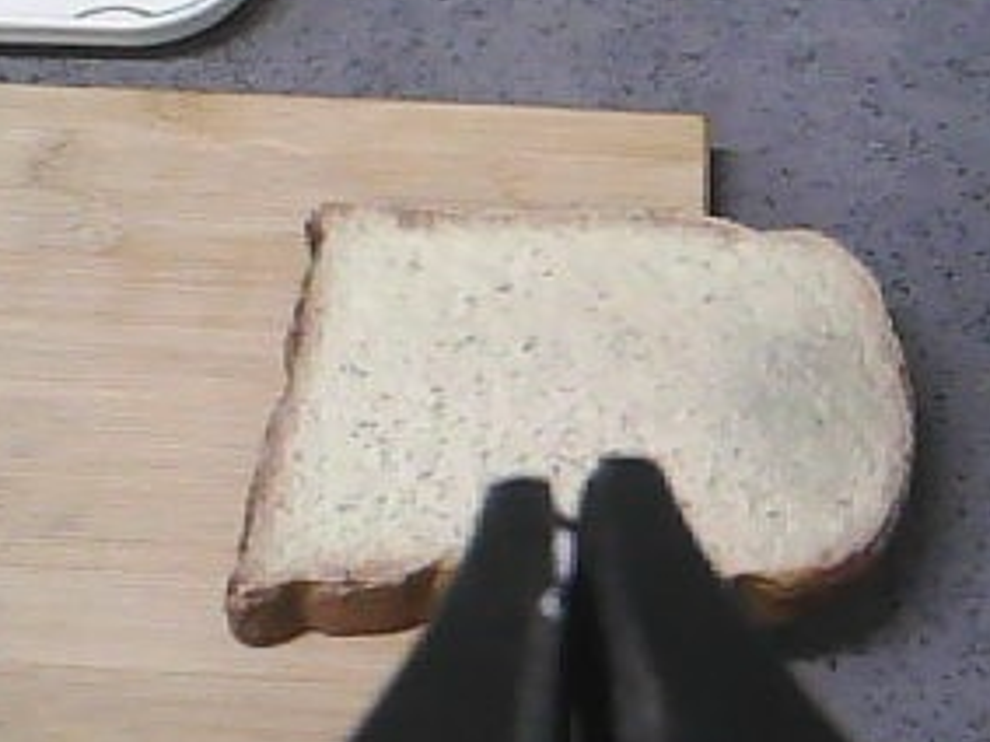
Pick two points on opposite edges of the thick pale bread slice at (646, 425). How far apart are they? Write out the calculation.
Physical span: about 13.7 cm
Edges: (271, 425), (911, 425)
Span in pixels = 911 - 271 = 640 px
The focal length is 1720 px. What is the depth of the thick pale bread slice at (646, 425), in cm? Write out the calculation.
Distance from the camera = focal length * physical span / span in pixels = 1720 * 13.7 / 640 = 36.8 cm
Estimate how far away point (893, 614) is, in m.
0.37
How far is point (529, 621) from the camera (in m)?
0.09
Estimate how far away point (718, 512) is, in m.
0.35
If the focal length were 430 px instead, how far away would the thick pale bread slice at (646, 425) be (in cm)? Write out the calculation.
Distance from the camera = focal length * physical span / span in pixels = 430 * 13.7 / 640 = 9.2 cm
